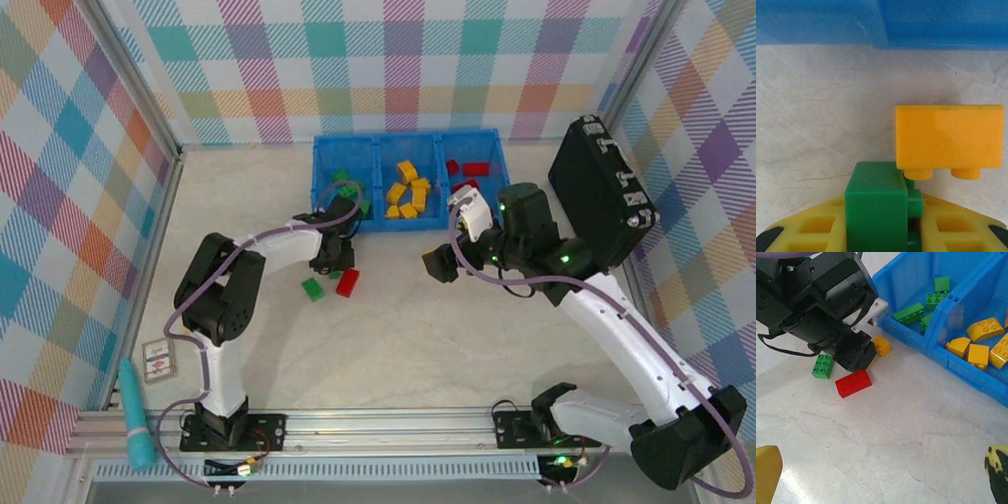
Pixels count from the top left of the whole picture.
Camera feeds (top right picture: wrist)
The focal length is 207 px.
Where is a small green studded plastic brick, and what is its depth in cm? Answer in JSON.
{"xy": [878, 207], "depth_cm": 6.3}
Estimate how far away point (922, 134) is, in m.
0.06
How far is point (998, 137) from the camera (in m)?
0.06
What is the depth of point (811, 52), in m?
0.09
